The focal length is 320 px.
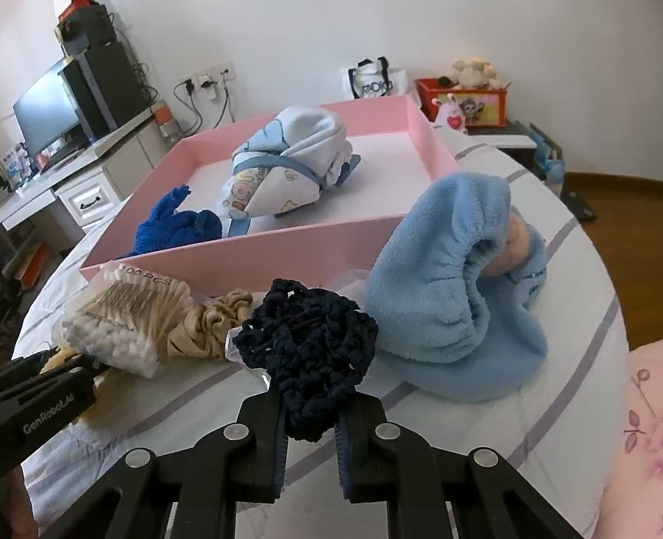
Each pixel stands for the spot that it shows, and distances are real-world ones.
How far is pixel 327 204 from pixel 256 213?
71 millimetres

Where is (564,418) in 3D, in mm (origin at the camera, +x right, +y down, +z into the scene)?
(108, 64, 105)

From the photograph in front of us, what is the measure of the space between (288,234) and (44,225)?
2.762 metres

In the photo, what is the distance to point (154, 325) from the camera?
0.144 meters

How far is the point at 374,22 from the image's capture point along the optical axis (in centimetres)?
103.6

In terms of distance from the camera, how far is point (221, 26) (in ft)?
3.379

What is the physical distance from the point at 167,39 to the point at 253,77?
471 millimetres

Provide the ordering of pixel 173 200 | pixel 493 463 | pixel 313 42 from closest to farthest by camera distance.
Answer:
pixel 493 463 < pixel 173 200 < pixel 313 42

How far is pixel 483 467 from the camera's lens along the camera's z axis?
6.0cm

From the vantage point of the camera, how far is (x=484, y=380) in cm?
12.0

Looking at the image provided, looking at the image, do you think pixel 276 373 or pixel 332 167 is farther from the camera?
pixel 332 167

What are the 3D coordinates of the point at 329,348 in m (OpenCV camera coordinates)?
(0.000, 0.025, 0.100)

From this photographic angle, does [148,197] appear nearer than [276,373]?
No

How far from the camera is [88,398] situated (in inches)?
4.83

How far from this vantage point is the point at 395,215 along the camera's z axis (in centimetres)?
15.8

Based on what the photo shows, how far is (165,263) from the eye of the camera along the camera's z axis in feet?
0.594

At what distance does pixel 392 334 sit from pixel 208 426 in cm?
10.1

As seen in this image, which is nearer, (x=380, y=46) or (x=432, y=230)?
(x=432, y=230)

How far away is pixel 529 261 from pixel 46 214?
2758mm

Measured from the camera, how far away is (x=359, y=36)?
1.084m

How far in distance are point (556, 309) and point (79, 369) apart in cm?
26.1

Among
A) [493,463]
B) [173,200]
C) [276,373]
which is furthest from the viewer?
[173,200]

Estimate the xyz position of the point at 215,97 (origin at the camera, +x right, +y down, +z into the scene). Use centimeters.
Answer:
(-51.2, -79.7, 125.1)
